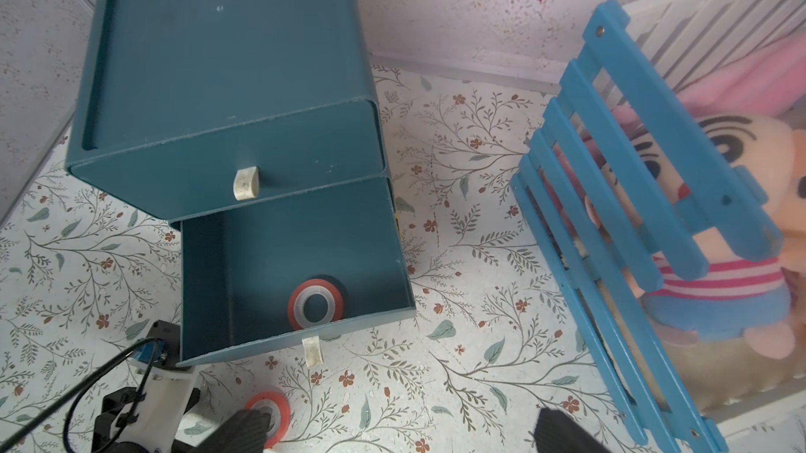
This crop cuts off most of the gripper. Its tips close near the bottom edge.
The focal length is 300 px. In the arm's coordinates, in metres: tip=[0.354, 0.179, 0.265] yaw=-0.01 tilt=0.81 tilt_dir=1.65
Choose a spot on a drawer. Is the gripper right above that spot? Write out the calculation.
Drawer: at (253, 249)
Going straight down, the gripper lands at: (419, 390)
Gap right in the image ~ -0.178 m
Gap up in the image ~ 0.133 m
Image right, in the arm's axes = (cos(yaw), sin(yaw)) = (cos(-0.01), sin(-0.01)) = (1.000, -0.010)
Image up, in the arm's axes = (-sin(yaw), cos(yaw)) = (0.010, 1.000)
Move = gap right * image right + gap up * image up = -0.178 * (1.000, -0.010) + 0.133 * (0.010, 1.000) = (-0.177, 0.135) m
Goal = tip + move = (0.354, 0.179) + (-0.177, 0.135) = (0.177, 0.314) m
Length of the move = sqrt((-0.177)**2 + 0.135**2) = 0.223 m
Lined up (within 0.02 m)? 0.223 >= 0.02, so no
